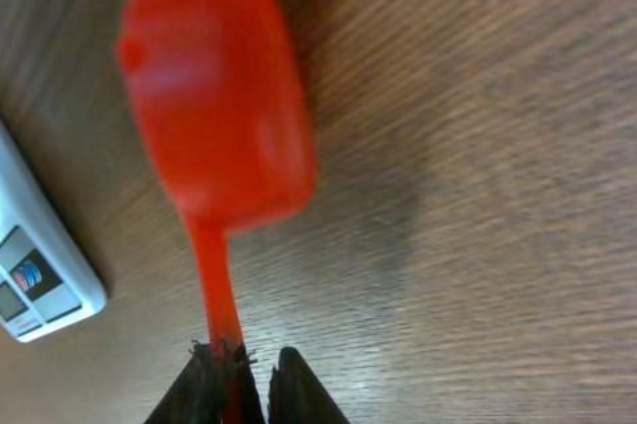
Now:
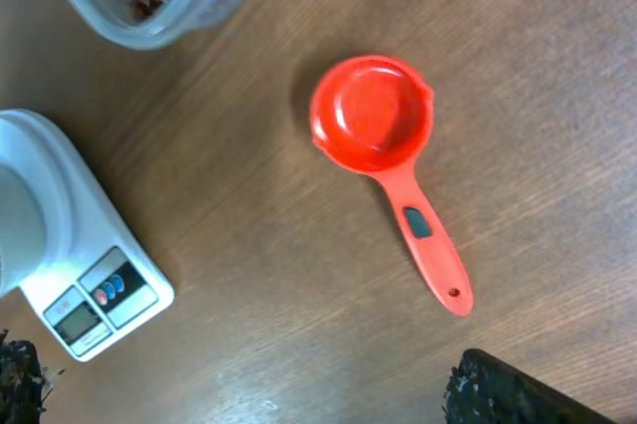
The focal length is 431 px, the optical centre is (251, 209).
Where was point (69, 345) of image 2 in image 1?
[5, 321]
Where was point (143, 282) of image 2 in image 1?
[60, 278]
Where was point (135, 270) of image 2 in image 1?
[47, 262]
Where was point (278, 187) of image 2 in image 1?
hidden
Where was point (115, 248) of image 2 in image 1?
[18, 228]
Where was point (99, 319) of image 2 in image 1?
[26, 306]
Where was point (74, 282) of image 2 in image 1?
out of view
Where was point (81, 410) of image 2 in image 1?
[39, 379]
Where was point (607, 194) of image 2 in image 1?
out of view
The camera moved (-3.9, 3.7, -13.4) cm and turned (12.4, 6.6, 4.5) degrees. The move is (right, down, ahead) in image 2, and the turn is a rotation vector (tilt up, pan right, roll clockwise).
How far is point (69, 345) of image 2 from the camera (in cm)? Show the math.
Match in image 1: (5, 321)
Lens distortion: small
Without the rotation = (5, 321) rotated by (-12.4, -6.6, -4.5) degrees = (-79, 468)
Parallax in x = -79 - 69 = -148 px
Pixels from centre = -79 - 251 = -330 px
Depth = (focal length × move right - pixels from centre × move ahead) / parallax = (431 × (-3.9) - (-330) × (-13.4)) / (-148) = (-1680.9 - 4422) / (-148) = -6102.9 / (-148) = 41.2 cm
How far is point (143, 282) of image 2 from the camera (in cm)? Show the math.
Match in image 1: (60, 278)
Lens distortion: small
Without the rotation = (60, 278) rotated by (-12.4, -6.6, -4.5) degrees = (-8, 406)
Parallax in x = -8 - 143 = -151 px
Pixels from centre = -8 - 251 = -259 px
Depth = (focal length × move right - pixels from centre × move ahead) / parallax = (431 × (-3.9) - (-259) × (-13.4)) / (-151) = (-1680.9 - 3470.6) / (-151) = -5151.5 / (-151) = 34.1 cm
